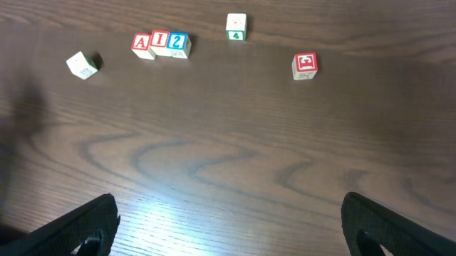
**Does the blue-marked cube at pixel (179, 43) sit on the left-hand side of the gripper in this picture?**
yes

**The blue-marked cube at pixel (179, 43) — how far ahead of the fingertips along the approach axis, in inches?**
12.6 inches

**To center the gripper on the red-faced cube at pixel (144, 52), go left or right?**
left

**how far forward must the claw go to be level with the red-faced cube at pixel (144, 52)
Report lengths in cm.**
33.0 centimeters

